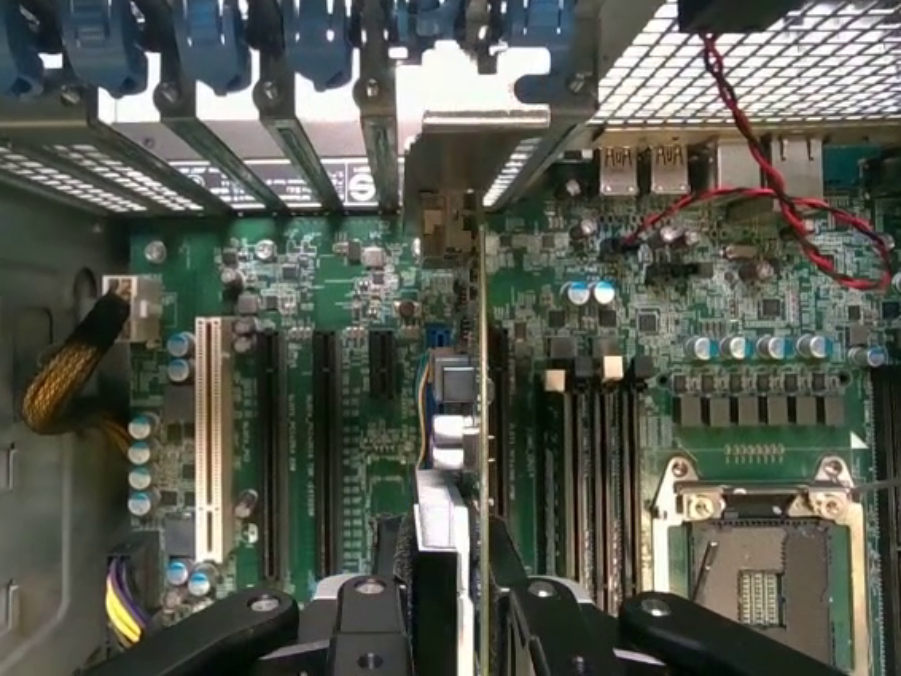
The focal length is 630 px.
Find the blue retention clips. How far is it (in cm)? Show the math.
Position in the image: (210, 32)
Edge pixels: (179, 47), (244, 33)
Size in the image = √((244 − 179)² + (47 − 33)²) = 66 px
Actual size ≈ 1.2 cm
Depth = focal length × actual size / size in the image = 630 × 1.2 / 66 = 11.5 cm
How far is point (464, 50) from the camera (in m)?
0.12
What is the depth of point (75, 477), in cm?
21.0
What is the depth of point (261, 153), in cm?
15.9
